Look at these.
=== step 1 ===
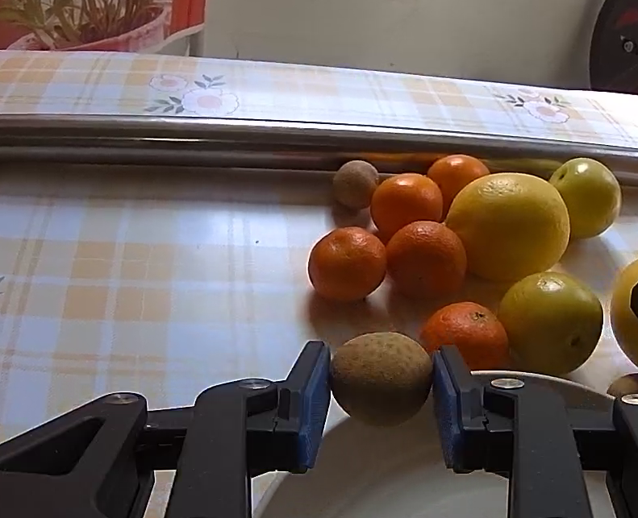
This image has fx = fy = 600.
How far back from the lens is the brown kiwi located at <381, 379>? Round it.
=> Around 13cm.
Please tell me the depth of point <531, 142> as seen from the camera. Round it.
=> It's 36cm away.
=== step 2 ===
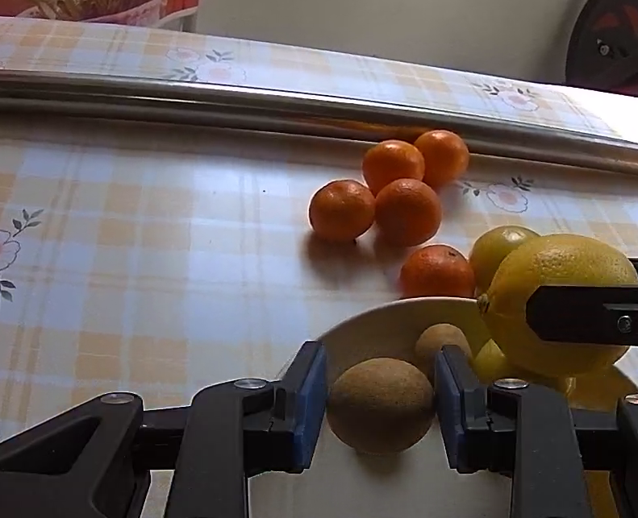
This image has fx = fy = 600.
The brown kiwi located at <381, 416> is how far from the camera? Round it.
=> That's 14cm.
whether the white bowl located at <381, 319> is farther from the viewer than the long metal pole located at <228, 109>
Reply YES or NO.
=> NO
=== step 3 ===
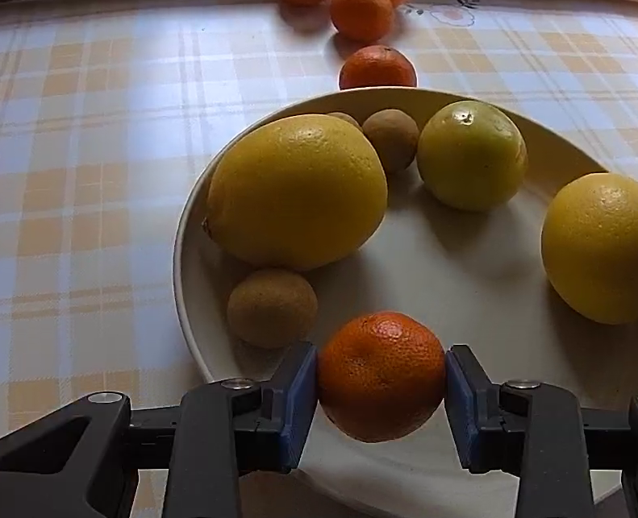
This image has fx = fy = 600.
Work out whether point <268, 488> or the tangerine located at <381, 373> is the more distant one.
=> Point <268, 488>, I'd say.
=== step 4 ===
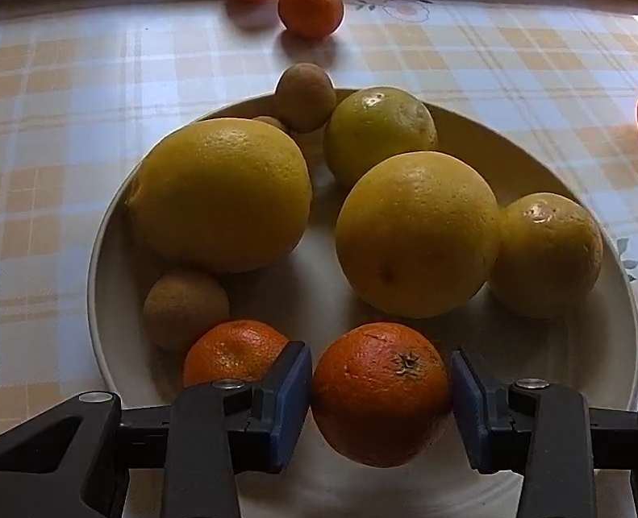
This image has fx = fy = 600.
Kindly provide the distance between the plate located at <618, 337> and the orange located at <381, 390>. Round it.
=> It comes to 12cm.
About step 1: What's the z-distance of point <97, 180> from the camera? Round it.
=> It's about 31cm away.
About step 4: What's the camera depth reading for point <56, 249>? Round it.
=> I'd estimate 23cm.
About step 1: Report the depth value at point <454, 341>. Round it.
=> It's roughly 24cm from the lens.
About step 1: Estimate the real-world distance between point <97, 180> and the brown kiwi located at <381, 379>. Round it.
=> I'd say 24cm.
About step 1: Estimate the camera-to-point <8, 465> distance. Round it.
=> 8cm from the camera.
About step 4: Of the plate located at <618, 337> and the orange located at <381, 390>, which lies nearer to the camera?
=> The orange, I think.
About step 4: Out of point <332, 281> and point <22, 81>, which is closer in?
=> Point <332, 281> is nearer the lens.
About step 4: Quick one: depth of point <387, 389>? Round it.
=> Point <387, 389> sits about 13cm away.
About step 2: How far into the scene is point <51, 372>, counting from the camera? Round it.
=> I'd estimate 24cm.
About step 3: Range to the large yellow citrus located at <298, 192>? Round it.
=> Estimated at 20cm.
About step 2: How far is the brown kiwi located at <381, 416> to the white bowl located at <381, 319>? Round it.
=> That's roughly 12cm.
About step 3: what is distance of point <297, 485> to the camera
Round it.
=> The camera is 19cm from point <297, 485>.
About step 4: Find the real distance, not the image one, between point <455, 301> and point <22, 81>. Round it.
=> That's roughly 25cm.
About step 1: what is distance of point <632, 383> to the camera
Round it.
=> It's roughly 25cm from the lens.
